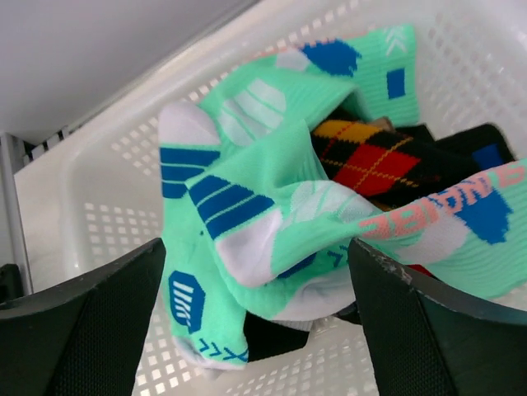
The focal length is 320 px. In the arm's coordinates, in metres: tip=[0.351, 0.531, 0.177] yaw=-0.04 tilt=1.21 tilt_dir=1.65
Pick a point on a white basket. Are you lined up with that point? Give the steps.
White basket: pixel (471, 51)
Where the gripper would land if it went straight down: (271, 254)
Gap right in the picture ~ 0.141 m
Gap up in the picture ~ 0.156 m
Picture right, in the arm's axes = (cos(yaw), sin(yaw)) = (cos(-0.04), sin(-0.04)) = (0.999, -0.040)
Picture up, in the arm's axes = (-sin(yaw), cos(yaw)) = (0.040, 0.999)
Move = gap right * picture right + gap up * picture up = 0.141 * (0.999, -0.040) + 0.156 * (0.040, 0.999) = (0.147, 0.150) m
Target = tip + move = (0.351, 0.531) + (0.147, 0.150) = (0.498, 0.681) m
Distance to move = sqrt(0.147**2 + 0.150**2) = 0.210 m
Lined up (within 0.02 m)? 0.210 >= 0.02, so no
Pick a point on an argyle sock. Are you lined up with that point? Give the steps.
Argyle sock: pixel (392, 168)
Where the gripper would land if it went straight down: (271, 254)
Gap right in the picture ~ 0.069 m
Gap up in the picture ~ 0.050 m
Picture right, in the arm's axes = (cos(yaw), sin(yaw)) = (cos(-0.04), sin(-0.04)) = (0.999, -0.040)
Picture up, in the arm's axes = (-sin(yaw), cos(yaw)) = (0.040, 0.999)
Move = gap right * picture right + gap up * picture up = 0.069 * (0.999, -0.040) + 0.050 * (0.040, 0.999) = (0.071, 0.047) m
Target = tip + move = (0.351, 0.531) + (0.071, 0.047) = (0.422, 0.578) m
Distance to move = sqrt(0.071**2 + 0.047**2) = 0.085 m
Lined up (within 0.02 m)? 0.085 >= 0.02, so no
